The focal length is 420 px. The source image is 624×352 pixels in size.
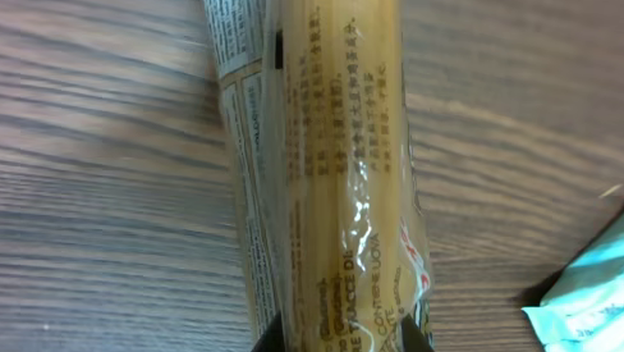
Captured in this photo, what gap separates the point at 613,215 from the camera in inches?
8.72

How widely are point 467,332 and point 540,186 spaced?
85 mm

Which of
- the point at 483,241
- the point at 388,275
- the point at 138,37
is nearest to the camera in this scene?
the point at 388,275

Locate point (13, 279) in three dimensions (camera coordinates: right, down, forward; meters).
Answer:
(-0.111, 0.039, 0.162)

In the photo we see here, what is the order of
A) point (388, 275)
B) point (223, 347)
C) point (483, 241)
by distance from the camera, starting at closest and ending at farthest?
point (388, 275) < point (223, 347) < point (483, 241)

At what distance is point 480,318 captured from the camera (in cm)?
21.0

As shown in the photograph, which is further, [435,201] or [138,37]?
[435,201]

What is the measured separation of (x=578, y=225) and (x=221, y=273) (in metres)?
0.190

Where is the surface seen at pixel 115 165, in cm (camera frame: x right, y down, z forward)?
(-7.5, -0.4, 16.5)

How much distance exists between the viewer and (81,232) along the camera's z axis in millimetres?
165

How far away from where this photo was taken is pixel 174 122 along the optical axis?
0.167 metres

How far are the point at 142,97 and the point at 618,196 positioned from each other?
24.8cm

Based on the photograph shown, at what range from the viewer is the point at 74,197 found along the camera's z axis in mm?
163

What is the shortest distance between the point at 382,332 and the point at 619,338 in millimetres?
220

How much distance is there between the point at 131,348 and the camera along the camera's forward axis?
0.573 ft

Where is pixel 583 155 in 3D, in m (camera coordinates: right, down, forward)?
(0.147, -0.011, 0.212)

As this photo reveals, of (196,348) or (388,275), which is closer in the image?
(388,275)

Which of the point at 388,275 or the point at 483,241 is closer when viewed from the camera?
the point at 388,275

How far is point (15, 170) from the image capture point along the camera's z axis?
0.518ft

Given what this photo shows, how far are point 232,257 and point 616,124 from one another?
214 millimetres

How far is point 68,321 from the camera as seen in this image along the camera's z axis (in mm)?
168

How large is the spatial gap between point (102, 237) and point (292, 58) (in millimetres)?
133

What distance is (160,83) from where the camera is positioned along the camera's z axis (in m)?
0.164
